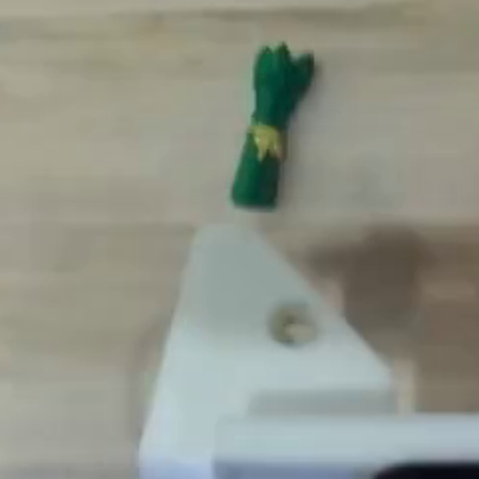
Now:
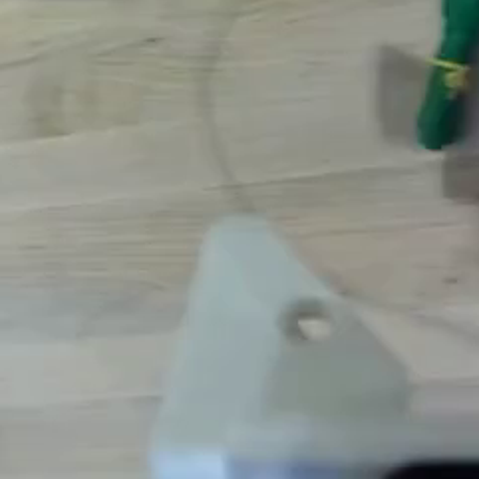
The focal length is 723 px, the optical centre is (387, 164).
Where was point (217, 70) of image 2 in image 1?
[35, 115]
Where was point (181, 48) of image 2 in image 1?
[6, 91]
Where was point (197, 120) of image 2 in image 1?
[1, 158]
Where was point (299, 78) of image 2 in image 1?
[110, 131]
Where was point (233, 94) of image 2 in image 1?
[43, 138]
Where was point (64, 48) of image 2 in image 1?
out of view
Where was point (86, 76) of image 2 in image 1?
out of view
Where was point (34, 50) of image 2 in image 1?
out of view
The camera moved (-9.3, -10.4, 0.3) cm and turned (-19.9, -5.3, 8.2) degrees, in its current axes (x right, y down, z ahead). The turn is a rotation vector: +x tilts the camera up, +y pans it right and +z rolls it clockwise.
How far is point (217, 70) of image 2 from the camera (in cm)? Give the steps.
Same point in image 1: (35, 115)
Lens distortion: small
With the camera's turn undone = (35, 115) rotated by (19.9, 5.3, -8.2) degrees = (70, -96)
Parallax in y = -96 − 70 = -166 px
Pixels from centre = -96 − 164 = -260 px
Depth = (focal length × move down − pixels from centre × move ahead) / parallax = (723 × (-10.4) − (-260) × 0.3) / (-166) = (-7519.2 − (-78)) / (-166) = -7441.2 / (-166) = 44.8 cm
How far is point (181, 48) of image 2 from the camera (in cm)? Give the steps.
Same point in image 1: (6, 91)
Lens distortion: small
With the camera's turn undone = (6, 91) rotated by (19.9, 5.3, -8.2) degrees = (35, -117)
Parallax in y = -117 − 48 = -165 px
Pixels from centre = -117 − 164 = -281 px
Depth = (focal length × move down − pixels from centre × move ahead) / parallax = (723 × (-10.4) − (-281) × 0.3) / (-165) = (-7519.2 − (-84.3)) / (-165) = -7434.9 / (-165) = 45.1 cm
